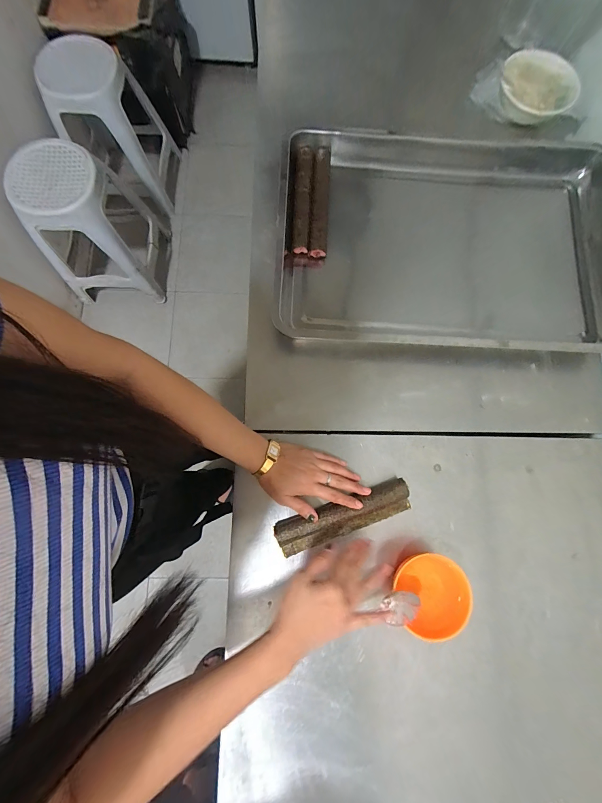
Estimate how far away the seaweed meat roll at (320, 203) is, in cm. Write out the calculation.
Endpoints: (322, 146), (317, 260)
Physical size ≈ 19.7 cm
Apparent size = √((322 − 317)² + (260 − 146)²) = 114 px
Focal length ≈ 300 px
Distance from the camera = focal length × physical size ÷ apparent size = 300 × 19.7 ÷ 114 = 51.8 cm
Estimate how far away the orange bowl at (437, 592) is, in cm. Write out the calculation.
Endpoints: (431, 552), (431, 642)
Physical size ≈ 12.6 cm
Apparent size = 642 − 552 = 90 px
Distance from the camera = focal length × physical size ÷ apparent size = 300 × 12.6 ÷ 90 = 42.0 cm
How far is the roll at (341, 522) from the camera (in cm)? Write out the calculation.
Endpoints: (277, 542), (409, 491)
Physical size ≈ 20.9 cm
Apparent size = √((409 − 277)² + (542 − 491)²) = 142 px
Distance from the camera = focal length × physical size ÷ apparent size = 300 × 20.9 ÷ 142 = 44.2 cm
